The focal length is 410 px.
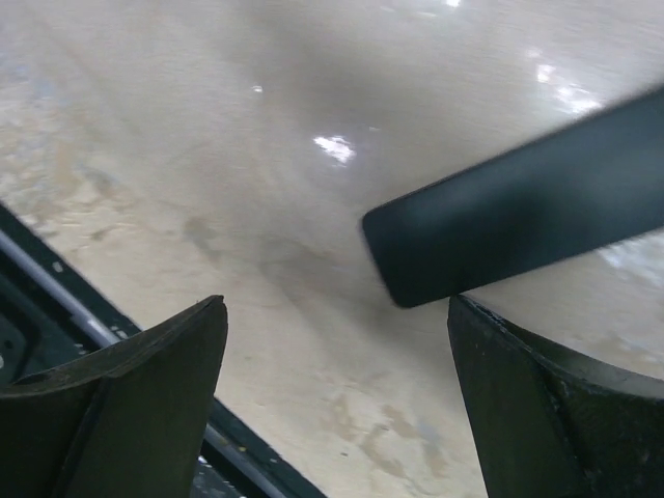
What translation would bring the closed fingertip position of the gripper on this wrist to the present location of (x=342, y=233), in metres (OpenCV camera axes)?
(0.002, -0.026, 0.009)

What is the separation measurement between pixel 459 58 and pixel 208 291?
0.14 m

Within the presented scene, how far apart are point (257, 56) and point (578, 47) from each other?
4.09 inches

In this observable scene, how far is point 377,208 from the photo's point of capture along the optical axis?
150 mm

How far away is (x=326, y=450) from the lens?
0.20 meters

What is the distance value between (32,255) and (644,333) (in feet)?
0.97

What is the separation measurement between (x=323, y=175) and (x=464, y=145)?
0.05 metres

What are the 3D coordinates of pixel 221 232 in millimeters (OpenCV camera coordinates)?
(-51, -10, 176)

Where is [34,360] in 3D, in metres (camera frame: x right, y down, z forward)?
(-0.181, 0.062, 0.238)

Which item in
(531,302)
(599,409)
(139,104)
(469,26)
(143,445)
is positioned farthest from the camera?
(139,104)

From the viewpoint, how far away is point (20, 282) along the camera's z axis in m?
0.23

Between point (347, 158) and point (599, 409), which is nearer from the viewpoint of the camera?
point (599, 409)

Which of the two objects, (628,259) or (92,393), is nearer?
(92,393)

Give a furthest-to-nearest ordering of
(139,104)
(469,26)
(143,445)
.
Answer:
1. (139,104)
2. (469,26)
3. (143,445)

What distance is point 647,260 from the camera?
128 mm

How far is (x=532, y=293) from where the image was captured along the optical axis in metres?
0.14

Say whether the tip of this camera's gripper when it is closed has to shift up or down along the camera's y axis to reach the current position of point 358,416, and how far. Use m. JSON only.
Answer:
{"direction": "down", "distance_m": 0.055}

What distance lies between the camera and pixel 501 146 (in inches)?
5.17

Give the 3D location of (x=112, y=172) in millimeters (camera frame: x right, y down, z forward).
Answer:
(-104, -38, 185)

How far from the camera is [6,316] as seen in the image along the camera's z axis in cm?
23.2

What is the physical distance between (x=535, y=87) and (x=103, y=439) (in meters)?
0.14

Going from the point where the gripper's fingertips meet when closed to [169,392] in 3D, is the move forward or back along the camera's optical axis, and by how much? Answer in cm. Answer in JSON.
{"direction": "back", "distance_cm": 5.0}

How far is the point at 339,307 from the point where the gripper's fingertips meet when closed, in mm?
21

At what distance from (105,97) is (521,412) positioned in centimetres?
19.3

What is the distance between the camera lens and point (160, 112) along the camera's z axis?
167mm

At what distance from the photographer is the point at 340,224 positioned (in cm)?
15.8

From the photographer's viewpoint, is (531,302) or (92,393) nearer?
(92,393)
